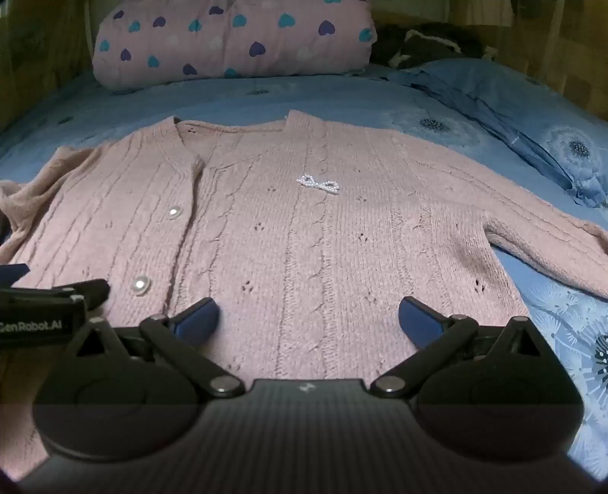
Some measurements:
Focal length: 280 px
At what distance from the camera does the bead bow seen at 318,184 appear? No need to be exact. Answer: 24 centimetres
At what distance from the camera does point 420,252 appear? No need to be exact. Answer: 18 centimetres
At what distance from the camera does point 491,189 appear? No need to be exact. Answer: 24 centimetres
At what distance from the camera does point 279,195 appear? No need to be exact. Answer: 23 centimetres
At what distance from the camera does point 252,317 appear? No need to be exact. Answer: 15 centimetres
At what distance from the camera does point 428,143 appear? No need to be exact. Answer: 30 centimetres
